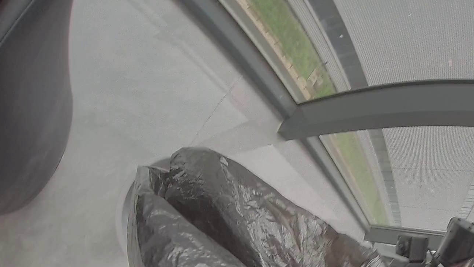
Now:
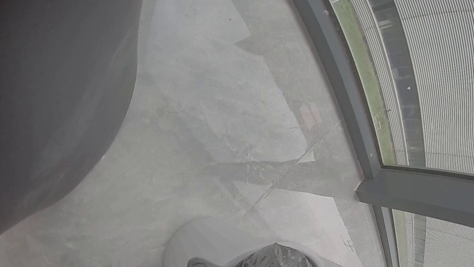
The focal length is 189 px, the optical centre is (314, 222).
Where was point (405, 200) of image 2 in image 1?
[317, 124]
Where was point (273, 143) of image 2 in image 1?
[184, 108]
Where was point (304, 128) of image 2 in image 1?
[208, 90]
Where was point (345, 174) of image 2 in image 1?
[262, 120]
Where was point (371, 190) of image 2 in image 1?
[292, 126]
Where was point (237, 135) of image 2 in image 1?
[152, 111]
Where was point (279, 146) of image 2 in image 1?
[190, 110]
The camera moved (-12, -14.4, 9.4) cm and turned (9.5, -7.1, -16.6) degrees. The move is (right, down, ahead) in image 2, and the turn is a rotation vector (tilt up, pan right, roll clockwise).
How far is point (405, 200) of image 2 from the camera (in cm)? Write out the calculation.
Same point in image 1: (317, 124)
Lens distortion: too large to triangulate
Estimated depth ≈ 57.6 cm
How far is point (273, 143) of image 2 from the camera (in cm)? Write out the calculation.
Same point in image 1: (184, 108)
Lens distortion: too large to triangulate
Estimated depth ≈ 41.5 cm
